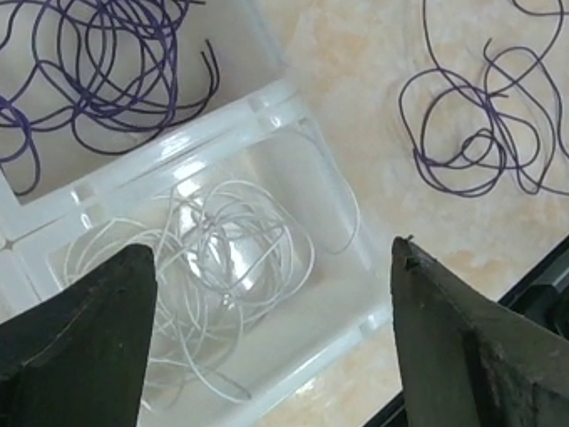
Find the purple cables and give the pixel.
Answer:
[82,41]

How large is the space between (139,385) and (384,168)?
0.321m

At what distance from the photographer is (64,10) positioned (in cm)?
33.1

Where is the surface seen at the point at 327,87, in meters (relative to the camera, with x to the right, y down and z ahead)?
(0.027, -0.081, 0.417)

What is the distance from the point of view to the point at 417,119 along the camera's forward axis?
44.9cm

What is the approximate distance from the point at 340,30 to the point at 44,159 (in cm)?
20.7

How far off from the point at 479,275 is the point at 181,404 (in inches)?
9.57

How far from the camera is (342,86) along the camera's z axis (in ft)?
1.385

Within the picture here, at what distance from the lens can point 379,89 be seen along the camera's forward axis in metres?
0.436

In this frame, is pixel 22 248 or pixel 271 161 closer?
pixel 22 248

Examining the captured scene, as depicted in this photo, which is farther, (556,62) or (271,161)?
(556,62)

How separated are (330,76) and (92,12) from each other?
15.4 centimetres

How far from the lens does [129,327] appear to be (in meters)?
0.124

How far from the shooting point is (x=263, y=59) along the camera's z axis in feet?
1.141

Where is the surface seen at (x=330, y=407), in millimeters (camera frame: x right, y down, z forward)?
(28, 117, 405)

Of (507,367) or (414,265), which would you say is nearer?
(507,367)

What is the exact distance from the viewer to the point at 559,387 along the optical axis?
7.1cm

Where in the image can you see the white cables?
[208,258]

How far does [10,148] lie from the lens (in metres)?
0.323
